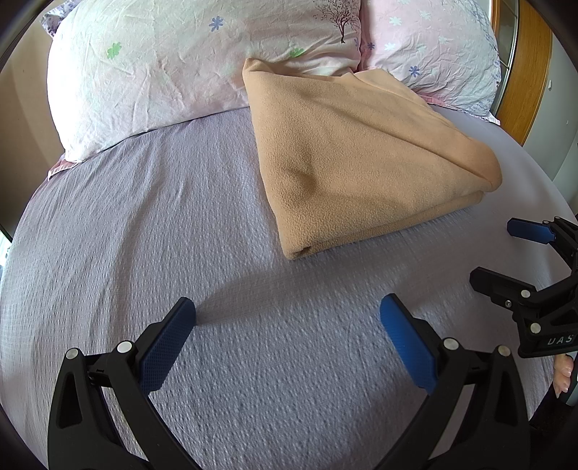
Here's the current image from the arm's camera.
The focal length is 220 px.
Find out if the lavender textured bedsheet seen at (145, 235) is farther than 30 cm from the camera no
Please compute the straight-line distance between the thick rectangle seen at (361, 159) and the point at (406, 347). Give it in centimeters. approx 11.2 cm
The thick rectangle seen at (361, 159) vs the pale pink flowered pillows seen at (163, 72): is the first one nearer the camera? yes
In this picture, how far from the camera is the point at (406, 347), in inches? 3.0 in or so.
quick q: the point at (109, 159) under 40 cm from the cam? yes
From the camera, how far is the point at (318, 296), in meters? Estimated at 0.118 m.
